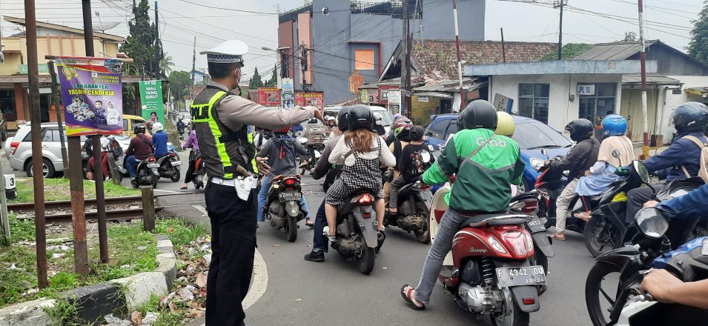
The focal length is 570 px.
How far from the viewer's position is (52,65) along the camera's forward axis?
5322mm

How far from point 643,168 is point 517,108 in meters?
20.2

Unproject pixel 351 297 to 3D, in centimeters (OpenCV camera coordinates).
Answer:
(-3, 126, 534)

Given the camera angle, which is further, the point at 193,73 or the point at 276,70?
the point at 276,70

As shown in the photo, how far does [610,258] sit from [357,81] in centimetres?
4128

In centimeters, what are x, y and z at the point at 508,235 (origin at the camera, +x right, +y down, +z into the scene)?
(113, 53, 415)

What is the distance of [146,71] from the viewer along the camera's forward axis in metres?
43.5

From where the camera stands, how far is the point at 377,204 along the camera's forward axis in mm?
6340

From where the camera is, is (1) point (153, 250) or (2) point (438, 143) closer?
(1) point (153, 250)

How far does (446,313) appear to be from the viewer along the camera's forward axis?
4853mm

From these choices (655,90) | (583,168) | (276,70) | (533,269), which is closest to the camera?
(533,269)

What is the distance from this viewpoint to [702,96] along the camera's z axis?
85.3 feet

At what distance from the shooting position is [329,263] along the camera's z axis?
6.57 meters

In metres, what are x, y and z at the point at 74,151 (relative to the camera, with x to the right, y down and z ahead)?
(-2.46, -0.10, 5.02)

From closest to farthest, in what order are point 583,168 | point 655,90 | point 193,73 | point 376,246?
point 376,246 < point 583,168 < point 655,90 < point 193,73

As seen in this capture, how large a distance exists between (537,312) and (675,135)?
2.56 m

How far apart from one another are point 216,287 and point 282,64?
2106 inches

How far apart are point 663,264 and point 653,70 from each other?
22106mm

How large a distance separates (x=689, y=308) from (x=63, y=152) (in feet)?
52.4

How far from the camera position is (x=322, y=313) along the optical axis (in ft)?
16.1

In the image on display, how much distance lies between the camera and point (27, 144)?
16375 mm

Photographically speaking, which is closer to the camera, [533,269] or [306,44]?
[533,269]

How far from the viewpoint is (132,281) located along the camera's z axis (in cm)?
482
